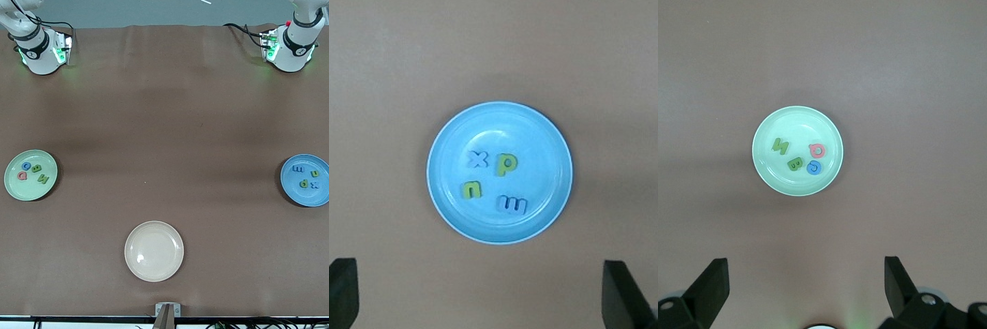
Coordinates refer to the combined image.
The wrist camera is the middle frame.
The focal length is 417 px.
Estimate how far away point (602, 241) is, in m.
0.607
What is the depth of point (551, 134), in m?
0.574
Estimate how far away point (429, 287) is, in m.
0.610
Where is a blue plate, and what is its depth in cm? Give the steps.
Position in the image: (504, 128)
Endpoints: (427, 173), (572, 173)
Apparent size = 572 − 427 = 145 px
True size ≈ 20.1 cm
Depth = focal length × true size ÷ apparent size = 417 × 20.1 ÷ 145 = 57.8 cm
